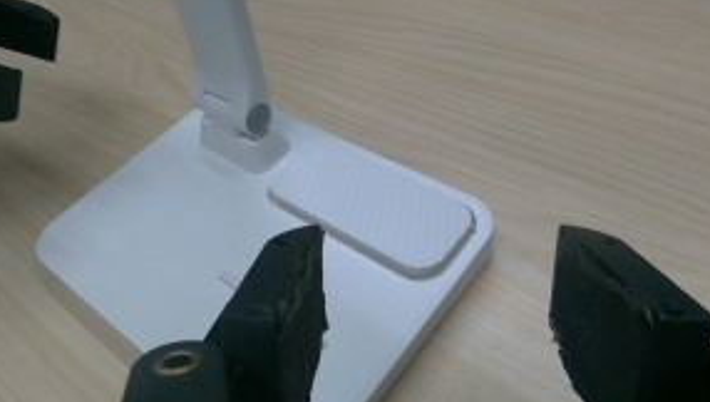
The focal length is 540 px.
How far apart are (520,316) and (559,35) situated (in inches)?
7.57

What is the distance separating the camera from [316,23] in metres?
0.361

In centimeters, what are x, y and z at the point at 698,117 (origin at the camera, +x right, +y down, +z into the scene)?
(16.5, -4.0, 25.0)

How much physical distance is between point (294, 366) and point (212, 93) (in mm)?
185

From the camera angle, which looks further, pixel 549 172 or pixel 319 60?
pixel 319 60

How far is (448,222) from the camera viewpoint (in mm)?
203

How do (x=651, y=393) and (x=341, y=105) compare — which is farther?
(x=341, y=105)

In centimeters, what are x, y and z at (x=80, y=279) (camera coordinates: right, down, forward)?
(-11.0, 3.2, 22.3)

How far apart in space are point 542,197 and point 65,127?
265mm

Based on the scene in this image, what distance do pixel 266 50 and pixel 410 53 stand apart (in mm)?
92

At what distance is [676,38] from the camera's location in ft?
0.970

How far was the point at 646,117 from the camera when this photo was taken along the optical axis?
0.837 feet

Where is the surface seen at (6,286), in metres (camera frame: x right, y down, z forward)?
(-0.152, 0.038, 0.244)

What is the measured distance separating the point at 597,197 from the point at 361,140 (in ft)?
0.380

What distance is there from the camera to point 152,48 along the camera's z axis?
1.210ft

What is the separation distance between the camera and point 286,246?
9.3 centimetres

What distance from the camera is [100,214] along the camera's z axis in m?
0.247

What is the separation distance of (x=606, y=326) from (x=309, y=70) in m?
0.274

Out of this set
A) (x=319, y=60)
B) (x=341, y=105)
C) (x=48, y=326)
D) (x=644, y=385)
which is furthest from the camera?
(x=319, y=60)

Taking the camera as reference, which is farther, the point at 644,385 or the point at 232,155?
the point at 232,155

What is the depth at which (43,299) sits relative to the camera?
9.30 inches

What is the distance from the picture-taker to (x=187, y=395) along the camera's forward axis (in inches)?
2.38

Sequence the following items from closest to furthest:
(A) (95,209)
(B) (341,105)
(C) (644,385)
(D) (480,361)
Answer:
(C) (644,385)
(D) (480,361)
(A) (95,209)
(B) (341,105)
